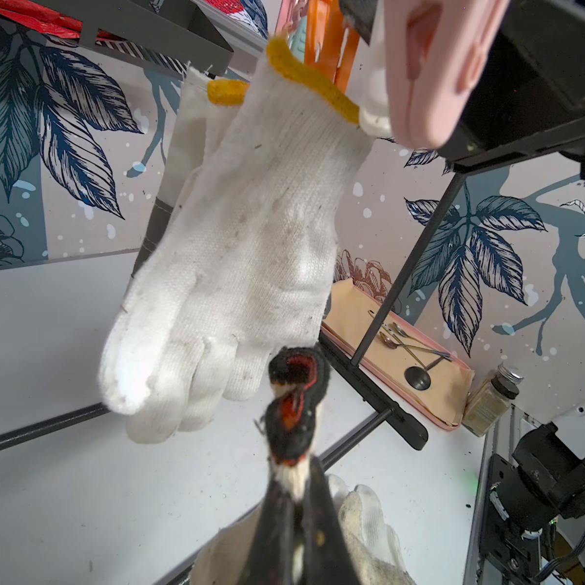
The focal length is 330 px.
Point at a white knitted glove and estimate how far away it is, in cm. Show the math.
Position in the image: (245, 243)
Edges: (168, 223), (332, 280)
Apparent size = sqrt((332 - 168)^2 + (280 - 223)^2) = 174 px
Physical size: about 9.4 cm
Distance from the camera = focal length * physical size / apparent size = 330 * 9.4 / 174 = 17.8 cm
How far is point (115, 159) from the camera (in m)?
0.611
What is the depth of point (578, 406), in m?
0.419
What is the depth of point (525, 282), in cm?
68.9
